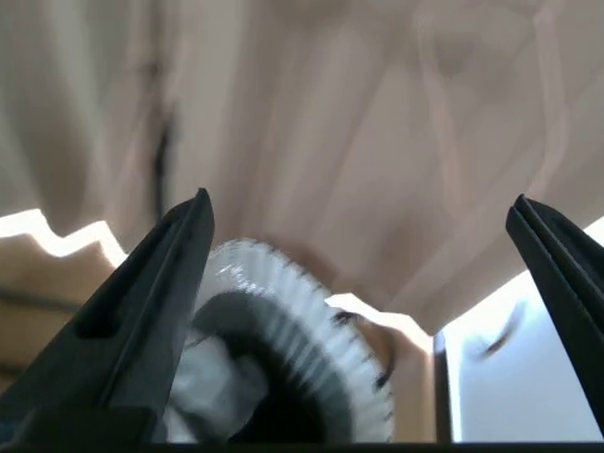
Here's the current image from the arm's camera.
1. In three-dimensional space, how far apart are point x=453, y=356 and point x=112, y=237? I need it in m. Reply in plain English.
The distance is about 0.986 m.
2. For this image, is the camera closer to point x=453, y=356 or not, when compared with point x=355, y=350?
No
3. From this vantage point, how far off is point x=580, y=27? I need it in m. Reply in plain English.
I'd say 0.583 m.
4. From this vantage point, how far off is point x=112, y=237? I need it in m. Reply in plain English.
Its depth is about 1.113 m.
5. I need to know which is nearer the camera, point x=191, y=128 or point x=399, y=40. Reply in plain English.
Pretty sure it's point x=399, y=40.
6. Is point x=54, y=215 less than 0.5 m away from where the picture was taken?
No
